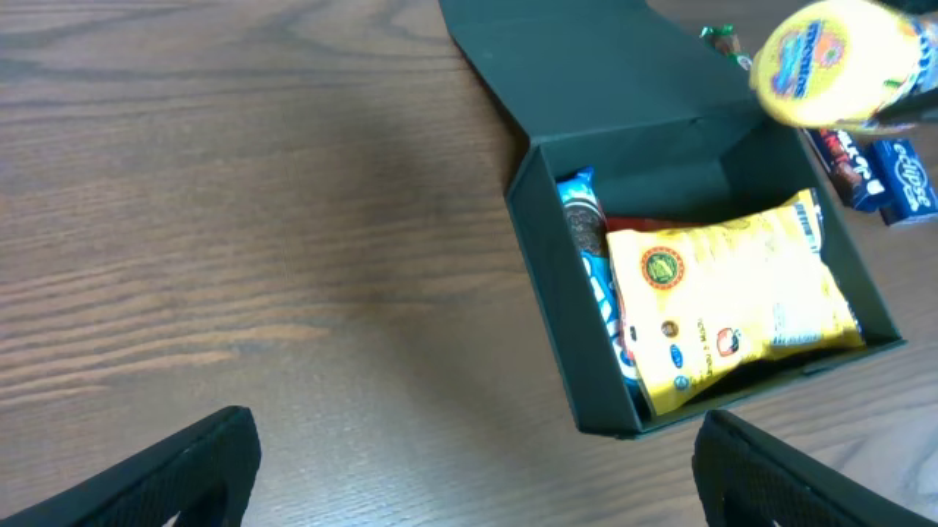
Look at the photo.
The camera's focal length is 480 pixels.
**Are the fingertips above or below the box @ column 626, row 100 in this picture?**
In the picture, the fingertips are below the box @ column 626, row 100.

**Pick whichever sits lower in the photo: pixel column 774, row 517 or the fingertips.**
Pixel column 774, row 517 is lower in the photo.

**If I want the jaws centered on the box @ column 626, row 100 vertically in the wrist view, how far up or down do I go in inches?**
The box @ column 626, row 100 is 1.2 inches up.

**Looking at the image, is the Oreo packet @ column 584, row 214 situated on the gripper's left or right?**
Easy: right.

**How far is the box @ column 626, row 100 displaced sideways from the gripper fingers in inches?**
It's 4.2 inches to the right.

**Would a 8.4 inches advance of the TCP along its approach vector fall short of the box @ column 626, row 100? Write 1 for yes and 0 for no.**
1

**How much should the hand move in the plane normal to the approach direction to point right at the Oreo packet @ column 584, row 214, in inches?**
Move 3.0 inches to the right and 1.6 inches down.

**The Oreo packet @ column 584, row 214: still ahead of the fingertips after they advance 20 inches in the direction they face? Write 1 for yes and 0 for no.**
0

